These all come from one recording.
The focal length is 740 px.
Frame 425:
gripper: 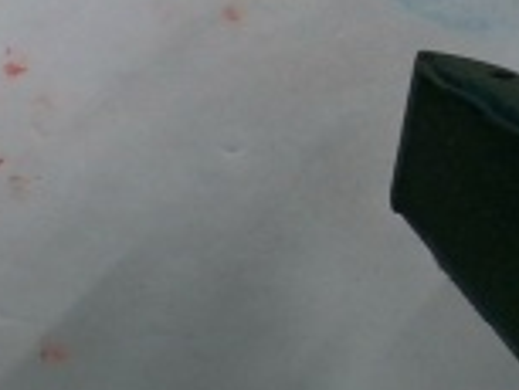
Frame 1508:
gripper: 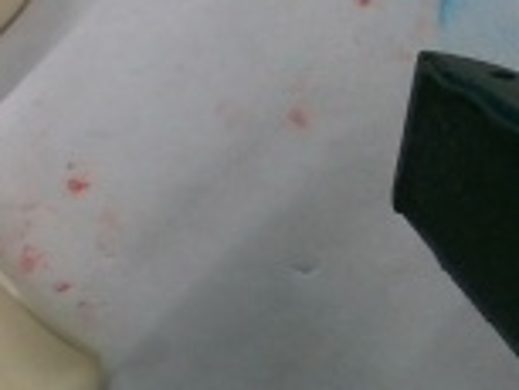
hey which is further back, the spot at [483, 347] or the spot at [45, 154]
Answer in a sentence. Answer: As for the spot at [483, 347] and the spot at [45, 154], the farther away is the spot at [45, 154].
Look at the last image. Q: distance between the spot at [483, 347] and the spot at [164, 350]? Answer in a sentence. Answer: The distance from the spot at [483, 347] to the spot at [164, 350] is 2.1 inches.
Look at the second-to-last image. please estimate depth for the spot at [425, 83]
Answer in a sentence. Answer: Seen from the camera, the spot at [425, 83] lies at a depth of 3.9 inches.
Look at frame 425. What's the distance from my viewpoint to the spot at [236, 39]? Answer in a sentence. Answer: The camera's distance to the spot at [236, 39] comes out to 5.8 inches.
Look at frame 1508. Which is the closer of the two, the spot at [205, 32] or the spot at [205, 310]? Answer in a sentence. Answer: Weighing the spot at [205, 32] against the spot at [205, 310] for camera distance, the nearer is the spot at [205, 310].
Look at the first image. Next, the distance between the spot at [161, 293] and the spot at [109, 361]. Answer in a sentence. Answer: Going straight from the spot at [161, 293] to the spot at [109, 361] covers 0.6 inches.
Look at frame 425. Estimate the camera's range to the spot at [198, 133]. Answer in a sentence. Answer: The scene depth at the spot at [198, 133] is 5.5 inches.
